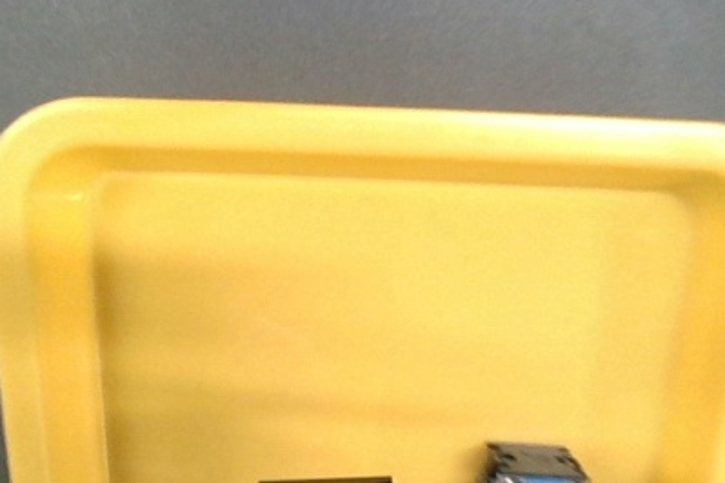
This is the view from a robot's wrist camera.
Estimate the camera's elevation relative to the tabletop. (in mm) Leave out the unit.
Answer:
258
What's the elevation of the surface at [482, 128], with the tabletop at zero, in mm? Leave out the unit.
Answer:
33
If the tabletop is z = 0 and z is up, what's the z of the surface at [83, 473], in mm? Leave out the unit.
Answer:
17
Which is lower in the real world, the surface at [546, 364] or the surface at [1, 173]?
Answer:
surface at [546, 364]
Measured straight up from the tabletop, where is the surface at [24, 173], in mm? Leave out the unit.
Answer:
34
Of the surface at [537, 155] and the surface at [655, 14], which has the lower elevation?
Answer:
surface at [655, 14]
